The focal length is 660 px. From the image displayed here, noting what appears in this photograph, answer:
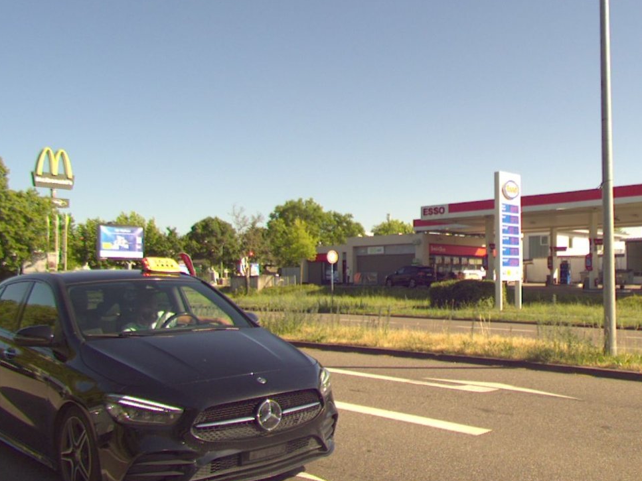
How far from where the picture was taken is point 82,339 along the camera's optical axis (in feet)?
16.3

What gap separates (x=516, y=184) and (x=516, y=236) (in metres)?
2.46

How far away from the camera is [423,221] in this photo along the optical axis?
1784 inches

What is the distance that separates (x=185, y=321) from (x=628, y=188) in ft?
107

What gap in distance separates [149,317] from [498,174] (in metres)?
26.1

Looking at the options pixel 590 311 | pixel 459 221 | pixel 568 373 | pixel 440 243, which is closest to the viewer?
pixel 568 373

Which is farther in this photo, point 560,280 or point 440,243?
point 440,243

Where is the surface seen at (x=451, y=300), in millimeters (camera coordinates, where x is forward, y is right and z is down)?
(32045, 6454, 2887)

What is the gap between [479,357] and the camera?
1034cm

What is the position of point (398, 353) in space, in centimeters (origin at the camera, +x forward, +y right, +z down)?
(1137, 136, 191)

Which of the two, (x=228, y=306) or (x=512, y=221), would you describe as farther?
(x=512, y=221)

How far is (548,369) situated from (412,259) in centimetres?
4633

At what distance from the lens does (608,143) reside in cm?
931

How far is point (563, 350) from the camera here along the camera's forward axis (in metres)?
9.59

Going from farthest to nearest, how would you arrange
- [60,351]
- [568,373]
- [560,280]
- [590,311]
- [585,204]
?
1. [560,280]
2. [585,204]
3. [590,311]
4. [568,373]
5. [60,351]

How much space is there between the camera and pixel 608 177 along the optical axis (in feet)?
30.4

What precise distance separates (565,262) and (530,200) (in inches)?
1025

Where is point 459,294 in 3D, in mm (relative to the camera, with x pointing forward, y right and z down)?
(31561, 6762, 2547)

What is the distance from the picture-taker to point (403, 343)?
38.7 ft

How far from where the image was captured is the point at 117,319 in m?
7.35

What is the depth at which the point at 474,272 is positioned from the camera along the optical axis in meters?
59.8

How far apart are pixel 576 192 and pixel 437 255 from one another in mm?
20202

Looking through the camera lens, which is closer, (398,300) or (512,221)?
(512,221)
